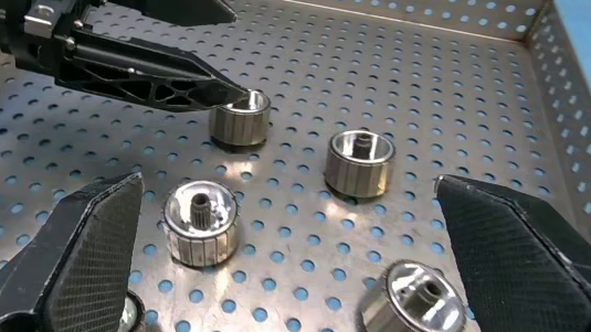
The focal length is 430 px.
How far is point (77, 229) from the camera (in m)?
0.071
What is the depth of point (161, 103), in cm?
18.7
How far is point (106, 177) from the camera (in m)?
0.242
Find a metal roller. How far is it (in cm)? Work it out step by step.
Location: (360, 154)
Edges: (354, 196), (365, 130)
Size in pixels = √((365 − 354)² + (196 − 130)²) = 67 px
Real size ≈ 3.8 cm
Distance from the camera = focal length × real size ÷ size in pixels = 430 × 3.8 ÷ 67 = 24.4 cm
